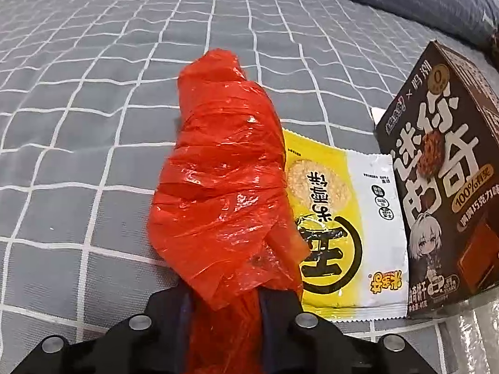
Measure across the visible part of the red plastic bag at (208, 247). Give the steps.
True span: about 6.2 cm
Edges: (152, 245), (308, 252)
Span in pixels = sqrt((308 - 152)^2 + (252 - 245)^2) = 156 px
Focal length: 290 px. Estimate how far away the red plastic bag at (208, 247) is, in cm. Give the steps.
Distance = focal length * true span / span in pixels = 290 * 6.2 / 156 = 11.5 cm
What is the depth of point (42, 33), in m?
0.276
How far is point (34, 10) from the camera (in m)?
0.339
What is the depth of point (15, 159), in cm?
15.7
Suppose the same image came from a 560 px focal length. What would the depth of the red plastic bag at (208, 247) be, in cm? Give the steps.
Distance = focal length * true span / span in pixels = 560 * 6.2 / 156 = 22.3 cm
